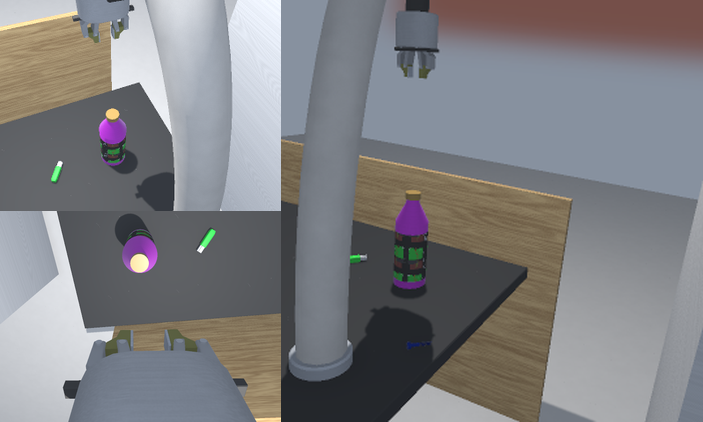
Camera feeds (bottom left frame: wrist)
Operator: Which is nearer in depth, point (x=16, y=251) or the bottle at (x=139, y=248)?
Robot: the bottle at (x=139, y=248)
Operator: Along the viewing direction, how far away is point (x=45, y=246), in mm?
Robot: 1125 millimetres
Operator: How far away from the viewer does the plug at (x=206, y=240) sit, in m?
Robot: 0.509 metres
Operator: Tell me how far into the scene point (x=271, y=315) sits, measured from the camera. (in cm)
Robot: 117.4 centimetres
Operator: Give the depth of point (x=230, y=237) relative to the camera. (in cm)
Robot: 51.9 centimetres
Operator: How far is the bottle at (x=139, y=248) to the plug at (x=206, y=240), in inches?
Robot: 8.5 inches
